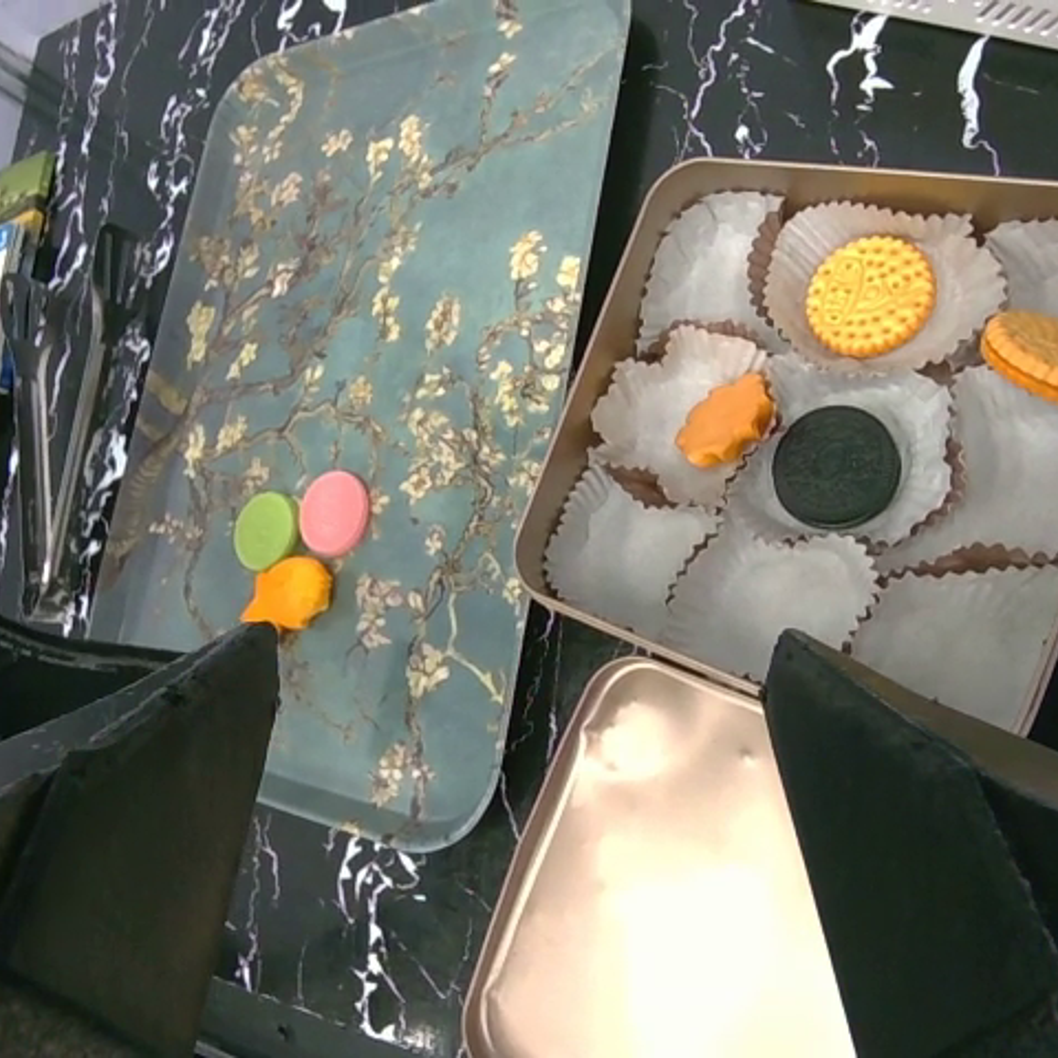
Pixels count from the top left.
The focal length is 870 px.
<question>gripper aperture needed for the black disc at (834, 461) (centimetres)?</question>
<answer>4.6 centimetres</answer>
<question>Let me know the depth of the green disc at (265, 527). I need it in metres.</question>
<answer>0.469 metres</answer>
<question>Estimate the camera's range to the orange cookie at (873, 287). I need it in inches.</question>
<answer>12.9 inches</answer>
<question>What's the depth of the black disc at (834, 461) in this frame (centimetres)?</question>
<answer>32.3 centimetres</answer>
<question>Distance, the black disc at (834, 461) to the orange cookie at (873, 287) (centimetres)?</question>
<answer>7.0 centimetres</answer>
